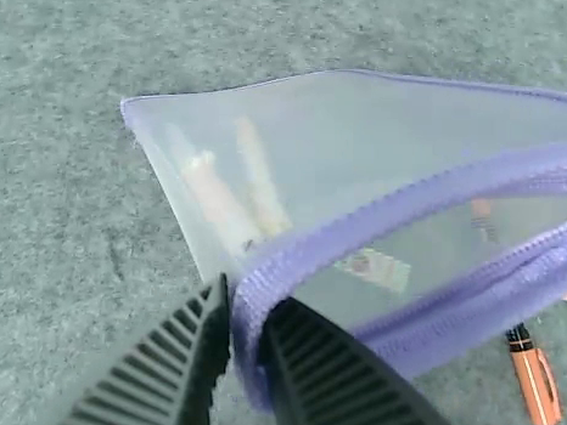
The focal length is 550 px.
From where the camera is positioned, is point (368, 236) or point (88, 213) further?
point (88, 213)

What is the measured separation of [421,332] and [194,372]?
0.08m

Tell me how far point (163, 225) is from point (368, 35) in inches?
6.38

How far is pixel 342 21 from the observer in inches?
12.67

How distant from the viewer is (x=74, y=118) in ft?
0.95

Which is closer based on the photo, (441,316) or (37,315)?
(441,316)

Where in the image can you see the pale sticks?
(263, 181)

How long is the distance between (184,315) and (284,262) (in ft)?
0.08

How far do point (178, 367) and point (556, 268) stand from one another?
108 mm

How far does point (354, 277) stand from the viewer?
0.881 ft

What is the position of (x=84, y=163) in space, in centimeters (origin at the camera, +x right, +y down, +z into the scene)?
(-10.4, -2.6, 28.5)

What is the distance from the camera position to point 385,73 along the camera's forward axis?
31.3 centimetres

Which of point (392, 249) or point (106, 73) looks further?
point (106, 73)

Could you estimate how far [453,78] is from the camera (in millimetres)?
326

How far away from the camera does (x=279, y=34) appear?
12.37 inches

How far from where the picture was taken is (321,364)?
9.8cm

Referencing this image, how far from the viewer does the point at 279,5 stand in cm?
31.7

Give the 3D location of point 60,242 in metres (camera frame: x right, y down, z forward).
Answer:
(-0.113, 0.015, 0.277)

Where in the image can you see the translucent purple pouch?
(374, 154)
